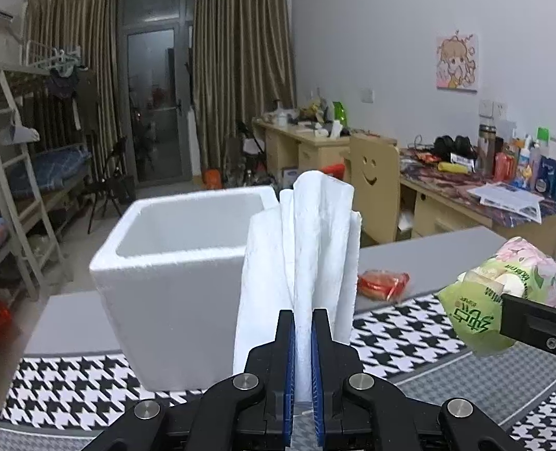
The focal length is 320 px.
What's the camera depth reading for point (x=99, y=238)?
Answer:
96.5 inches.
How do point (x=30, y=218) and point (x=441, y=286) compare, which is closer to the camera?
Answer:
Point (x=441, y=286).
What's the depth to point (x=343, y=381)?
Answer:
3.2 inches.
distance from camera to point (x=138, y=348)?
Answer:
10.5 inches.
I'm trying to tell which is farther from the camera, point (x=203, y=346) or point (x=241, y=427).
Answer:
Point (x=203, y=346).
